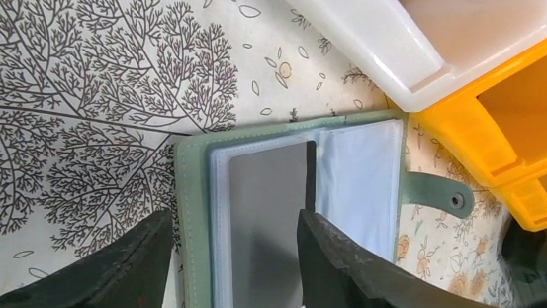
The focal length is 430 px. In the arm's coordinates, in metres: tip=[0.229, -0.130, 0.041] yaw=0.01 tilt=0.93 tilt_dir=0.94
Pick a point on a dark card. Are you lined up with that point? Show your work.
Dark card: pixel (267, 233)
Spot straight below the gripper: (197, 206)
Offset right in the image ≈ 0.034 m
Offset up in the image ≈ -0.017 m
Image right, in the arm's axes = (cos(yaw), sin(yaw)) = (cos(0.01), sin(0.01)) = (1.000, 0.010)
Image up, in the arm's axes = (-sin(yaw), cos(yaw)) = (-0.010, 1.000)
Move = offset right × image right + offset up × image up = 0.034 × (1.000, 0.010) + (-0.017) × (-0.010, 1.000) = (0.034, -0.017) m
Target = tip + move = (0.229, -0.130) + (0.034, -0.017) = (0.263, -0.147) m
Distance to move = √(0.034² + (-0.017)²) = 0.038 m
Lined up (within 0.02 m)? 0.038 ≥ 0.02, so no
